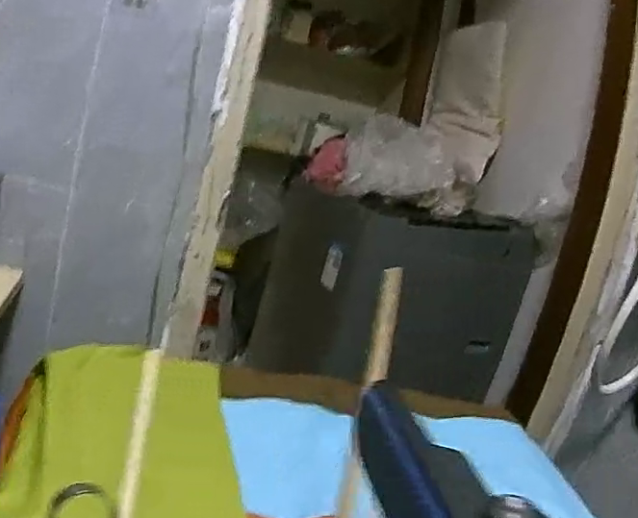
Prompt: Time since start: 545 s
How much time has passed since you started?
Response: 545 seconds

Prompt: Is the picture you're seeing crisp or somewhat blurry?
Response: Somewhat blurry

Prompt: which one is more distant the spot at x=228, y=63 or the spot at x=589, y=323
Response: The spot at x=589, y=323.

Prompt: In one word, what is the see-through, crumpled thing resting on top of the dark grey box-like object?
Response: Plastic

Prompt: Where along the depth axis is the spot located at x=293, y=452, counting from the camera? Answer in inches. Roughly is fine.
Response: 18 in.

Prompt: Say how far the spot at x=336, y=447 is from the spot at x=67, y=66. Answer in inches. Roughly is fine.
Response: 21 in.

Prompt: Depth of the spot at x=7, y=491 from the viewer? Answer in inches. Roughly is fine.
Response: 13 in.

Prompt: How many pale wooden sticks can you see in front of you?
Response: You can see two pale wooden sticks.

